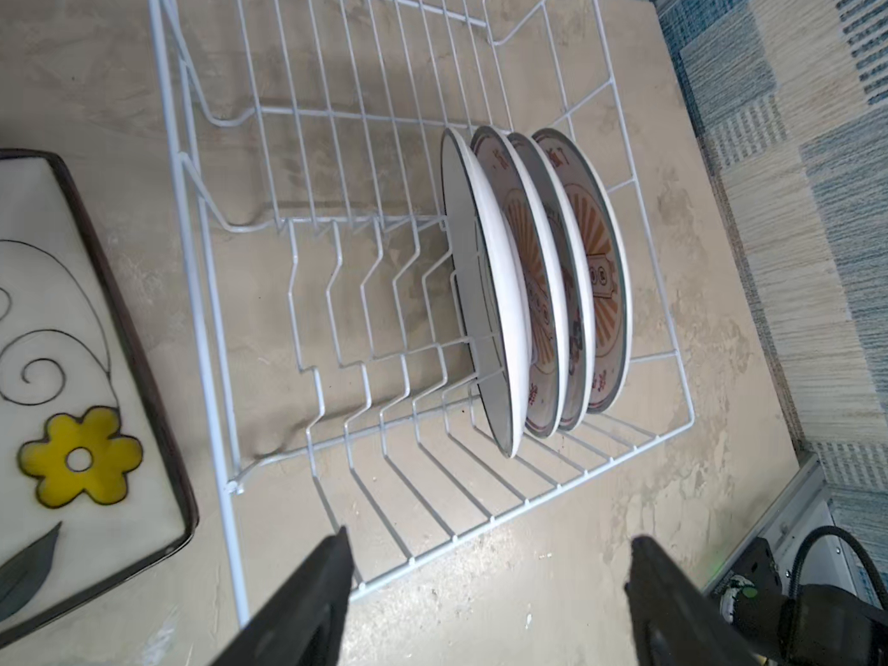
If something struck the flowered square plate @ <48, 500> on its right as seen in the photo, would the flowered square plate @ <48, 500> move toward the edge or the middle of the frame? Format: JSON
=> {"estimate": "the edge"}
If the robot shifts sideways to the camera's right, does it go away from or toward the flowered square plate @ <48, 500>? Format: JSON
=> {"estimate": "away from"}
